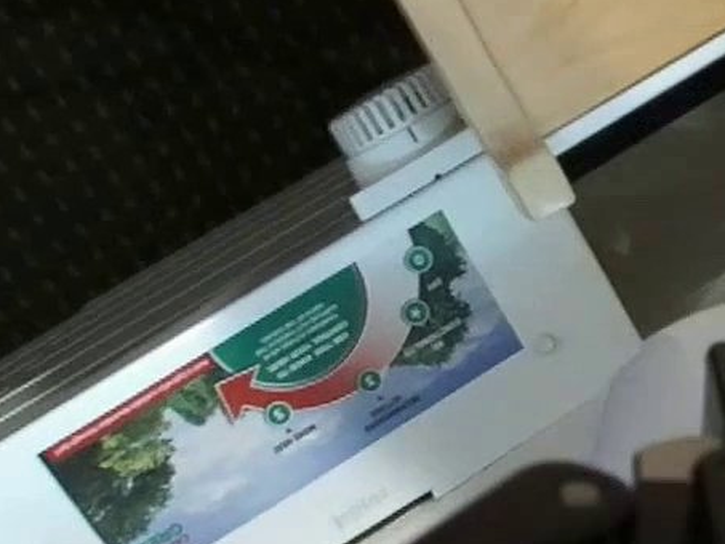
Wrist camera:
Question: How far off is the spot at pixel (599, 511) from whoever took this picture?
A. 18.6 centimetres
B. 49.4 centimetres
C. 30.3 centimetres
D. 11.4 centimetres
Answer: D. 11.4 centimetres

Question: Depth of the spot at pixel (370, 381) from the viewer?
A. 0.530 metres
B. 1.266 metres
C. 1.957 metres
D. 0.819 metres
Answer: A. 0.530 metres

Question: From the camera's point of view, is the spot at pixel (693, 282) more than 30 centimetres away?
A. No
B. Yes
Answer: B. Yes

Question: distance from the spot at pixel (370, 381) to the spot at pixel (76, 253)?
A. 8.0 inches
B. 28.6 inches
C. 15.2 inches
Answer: B. 28.6 inches

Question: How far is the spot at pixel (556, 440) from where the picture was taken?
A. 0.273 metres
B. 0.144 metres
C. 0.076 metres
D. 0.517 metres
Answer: D. 0.517 metres

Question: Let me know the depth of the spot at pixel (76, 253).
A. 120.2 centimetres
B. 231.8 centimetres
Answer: A. 120.2 centimetres

